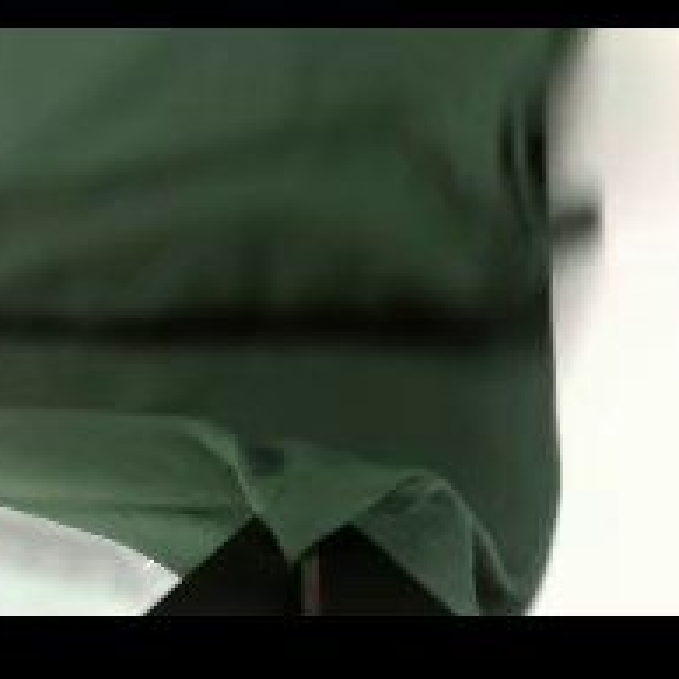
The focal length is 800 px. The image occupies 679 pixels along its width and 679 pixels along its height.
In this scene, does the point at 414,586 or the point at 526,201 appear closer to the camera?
the point at 414,586

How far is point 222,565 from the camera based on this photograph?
151 mm

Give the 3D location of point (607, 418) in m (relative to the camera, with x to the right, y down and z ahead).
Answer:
(0.073, 0.022, 0.225)

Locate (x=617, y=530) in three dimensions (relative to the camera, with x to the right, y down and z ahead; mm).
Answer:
(78, 54, 230)

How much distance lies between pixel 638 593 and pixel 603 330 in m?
0.076

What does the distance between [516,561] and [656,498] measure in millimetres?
47

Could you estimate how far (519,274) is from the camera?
232 mm

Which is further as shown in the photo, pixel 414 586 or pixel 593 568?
pixel 593 568

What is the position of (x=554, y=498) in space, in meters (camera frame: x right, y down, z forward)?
(0.063, 0.047, 0.238)

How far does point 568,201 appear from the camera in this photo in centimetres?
21.9

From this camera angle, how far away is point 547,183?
0.726ft

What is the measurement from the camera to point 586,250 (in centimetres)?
21.9

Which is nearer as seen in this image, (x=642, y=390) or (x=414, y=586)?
(x=414, y=586)

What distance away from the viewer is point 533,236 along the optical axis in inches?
8.92

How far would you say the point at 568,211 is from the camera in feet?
0.721

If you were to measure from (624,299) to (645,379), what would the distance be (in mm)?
22

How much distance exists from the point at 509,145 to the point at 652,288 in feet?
0.177

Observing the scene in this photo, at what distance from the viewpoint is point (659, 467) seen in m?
0.220

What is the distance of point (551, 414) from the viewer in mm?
234

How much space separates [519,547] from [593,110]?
127 mm

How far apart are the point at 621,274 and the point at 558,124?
0.141ft
